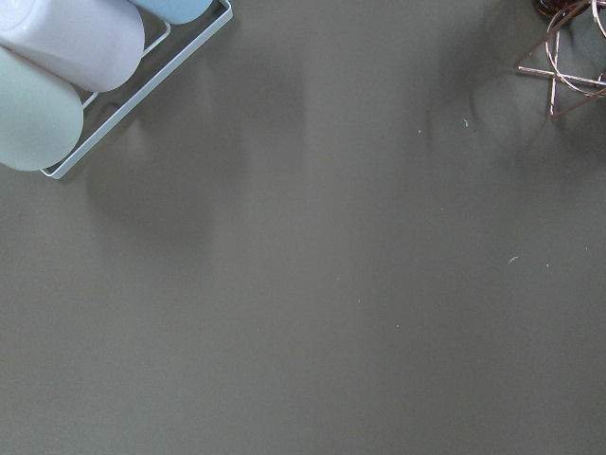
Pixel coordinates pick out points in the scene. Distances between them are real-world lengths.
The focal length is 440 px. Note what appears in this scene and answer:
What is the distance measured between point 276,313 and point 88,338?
167mm

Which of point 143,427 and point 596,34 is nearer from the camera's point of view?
point 143,427

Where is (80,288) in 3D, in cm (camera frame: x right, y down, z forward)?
(-19.9, 5.2, 39.3)

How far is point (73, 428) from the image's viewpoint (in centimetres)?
38.3

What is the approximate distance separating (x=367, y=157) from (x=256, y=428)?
0.27 metres

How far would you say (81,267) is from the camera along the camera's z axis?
39.5 cm

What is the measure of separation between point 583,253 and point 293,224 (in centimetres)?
27.8

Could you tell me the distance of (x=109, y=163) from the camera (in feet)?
1.32

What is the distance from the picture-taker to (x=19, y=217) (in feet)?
1.30

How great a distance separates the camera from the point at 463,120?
0.42 metres

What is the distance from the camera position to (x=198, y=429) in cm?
38.8

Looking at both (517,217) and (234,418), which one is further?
(517,217)

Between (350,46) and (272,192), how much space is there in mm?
161

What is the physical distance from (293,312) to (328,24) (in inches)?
10.86

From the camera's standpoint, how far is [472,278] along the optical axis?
41.1cm

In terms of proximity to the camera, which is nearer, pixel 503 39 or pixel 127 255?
pixel 127 255

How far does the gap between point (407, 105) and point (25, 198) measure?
0.36 metres

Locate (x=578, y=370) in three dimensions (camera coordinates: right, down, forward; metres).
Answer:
(0.256, 0.131, 0.409)

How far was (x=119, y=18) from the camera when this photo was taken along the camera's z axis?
300 mm

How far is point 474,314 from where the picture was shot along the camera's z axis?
40.9cm

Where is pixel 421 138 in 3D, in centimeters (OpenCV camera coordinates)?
(11.3, -8.7, 41.9)
